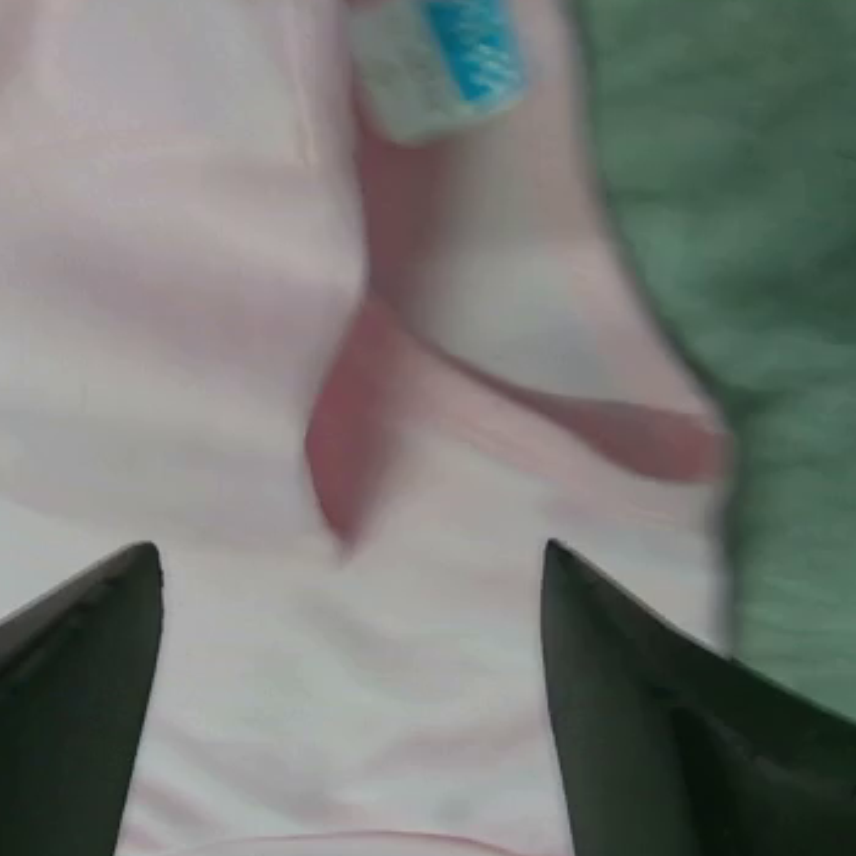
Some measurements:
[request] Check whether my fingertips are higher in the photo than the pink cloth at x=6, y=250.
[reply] no
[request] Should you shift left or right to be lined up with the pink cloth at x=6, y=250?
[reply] left
